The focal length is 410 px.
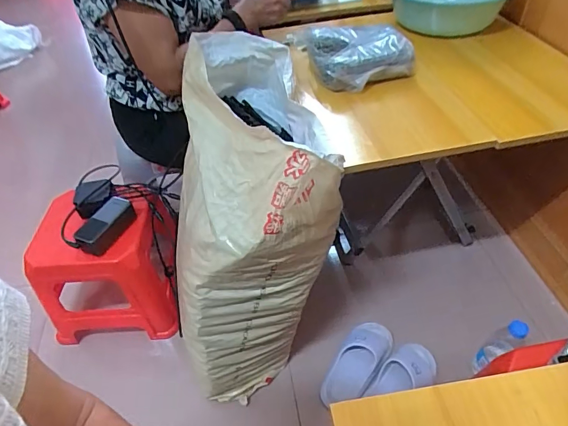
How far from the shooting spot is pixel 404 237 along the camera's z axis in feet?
4.118

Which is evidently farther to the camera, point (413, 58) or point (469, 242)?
point (469, 242)

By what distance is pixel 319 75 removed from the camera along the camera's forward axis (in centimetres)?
85.9

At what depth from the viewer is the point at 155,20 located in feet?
2.192

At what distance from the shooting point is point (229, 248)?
58.5 cm

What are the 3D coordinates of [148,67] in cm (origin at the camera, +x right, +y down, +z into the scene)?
(-25.6, -27.5, 77.1)

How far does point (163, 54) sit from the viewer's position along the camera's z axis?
28.99 inches

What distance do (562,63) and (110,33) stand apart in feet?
2.831

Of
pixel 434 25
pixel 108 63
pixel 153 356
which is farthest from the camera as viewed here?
pixel 434 25

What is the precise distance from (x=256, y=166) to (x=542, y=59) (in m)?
0.673

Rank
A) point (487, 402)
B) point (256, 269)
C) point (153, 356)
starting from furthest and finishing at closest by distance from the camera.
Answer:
point (153, 356) → point (256, 269) → point (487, 402)

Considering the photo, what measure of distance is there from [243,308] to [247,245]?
0.621 feet

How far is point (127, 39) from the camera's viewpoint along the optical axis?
71.0 cm

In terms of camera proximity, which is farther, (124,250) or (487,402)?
(124,250)

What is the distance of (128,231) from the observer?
0.856 meters

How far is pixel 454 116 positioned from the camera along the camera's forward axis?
85.6cm

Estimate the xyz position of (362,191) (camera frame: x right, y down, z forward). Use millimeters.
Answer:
(208, -57, 1073)

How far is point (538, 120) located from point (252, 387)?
0.833 meters

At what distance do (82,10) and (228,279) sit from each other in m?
0.527

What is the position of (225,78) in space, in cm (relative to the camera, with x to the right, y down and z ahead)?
(-11.5, -26.5, 80.4)

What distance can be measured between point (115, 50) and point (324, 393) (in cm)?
81.9

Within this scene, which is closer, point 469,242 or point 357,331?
point 357,331

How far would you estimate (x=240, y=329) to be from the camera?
0.755 m
